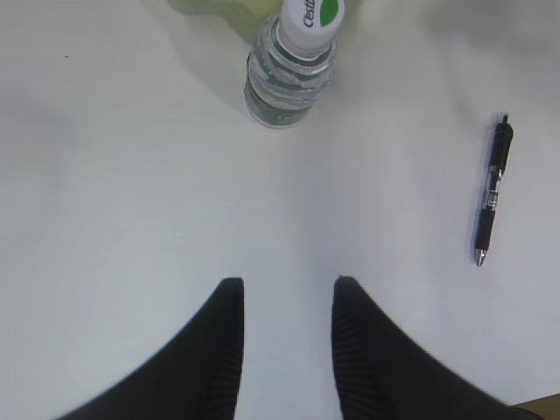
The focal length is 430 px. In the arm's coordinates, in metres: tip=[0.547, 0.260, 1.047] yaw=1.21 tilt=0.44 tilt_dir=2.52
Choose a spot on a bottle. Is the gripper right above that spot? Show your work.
Bottle: at (290, 60)
Where the gripper would land: (247, 250)
Gap right in the image ≈ 0.019 m
Gap up in the image ≈ 0.124 m
Image right, in the arm's axes = (cos(yaw), sin(yaw)) = (cos(1.21), sin(1.21)) = (0.353, 0.936)
Image up, in the arm's axes = (-sin(yaw), cos(yaw)) = (-0.936, 0.353)
Move = gap right × image right + gap up × image up = 0.019 × (0.353, 0.936) + 0.124 × (-0.936, 0.353) = (-0.109, 0.062) m
New position = tip + move = (0.547, 0.260) + (-0.109, 0.062) = (0.438, 0.322) m
Length of the move = √((-0.109)² + 0.062²) = 0.125 m
Lined up (within 0.02 m)? 0.125 ≥ 0.02, so no
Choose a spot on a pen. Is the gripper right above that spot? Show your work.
Pen: at (504, 131)
Where the gripper would land: (247, 250)
Gap right in the image ≈ 0.244 m
Gap up in the image ≈ 0.115 m
Image right, in the arm's axes = (cos(yaw), sin(yaw)) = (cos(1.21), sin(1.21)) = (0.353, 0.936)
Image up, in the arm's axes = (-sin(yaw), cos(yaw)) = (-0.936, 0.353)
Move = gap right × image right + gap up × image up = 0.244 × (0.353, 0.936) + 0.115 × (-0.936, 0.353) = (-0.022, 0.269) m
New position = tip + move = (0.547, 0.260) + (-0.022, 0.269) = (0.525, 0.529) m
Length of the move = √((-0.022)² + 0.269²) = 0.270 m
Lined up (within 0.02 m)? 0.270 ≥ 0.02, so no
